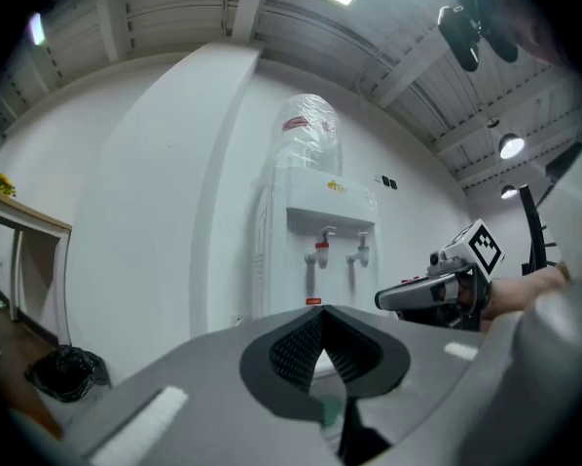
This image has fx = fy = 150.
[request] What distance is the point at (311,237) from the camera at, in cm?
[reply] 32.0 centimetres.
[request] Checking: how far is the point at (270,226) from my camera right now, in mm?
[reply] 269 millimetres.
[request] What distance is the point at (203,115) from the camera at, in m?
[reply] 0.485 metres.
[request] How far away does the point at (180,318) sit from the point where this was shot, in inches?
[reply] 12.9 inches.
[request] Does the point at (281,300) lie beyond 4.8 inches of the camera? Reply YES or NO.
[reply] YES.
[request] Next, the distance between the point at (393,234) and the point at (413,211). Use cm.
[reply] 54.7 centimetres.
